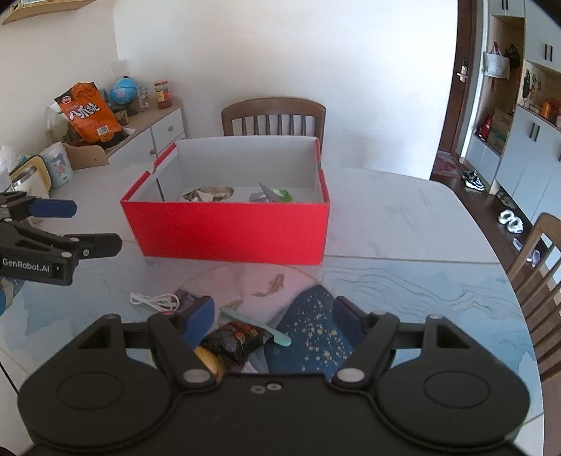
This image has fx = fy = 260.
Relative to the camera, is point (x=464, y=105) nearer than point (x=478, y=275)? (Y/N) N
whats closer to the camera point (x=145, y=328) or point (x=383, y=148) point (x=145, y=328)
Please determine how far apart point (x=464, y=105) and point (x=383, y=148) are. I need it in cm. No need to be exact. approx. 208 centimetres
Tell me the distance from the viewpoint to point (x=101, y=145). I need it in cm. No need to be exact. approx. 68 centimetres
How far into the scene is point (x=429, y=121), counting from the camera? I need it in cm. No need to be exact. approx. 99 centimetres
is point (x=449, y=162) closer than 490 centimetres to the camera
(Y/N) Y
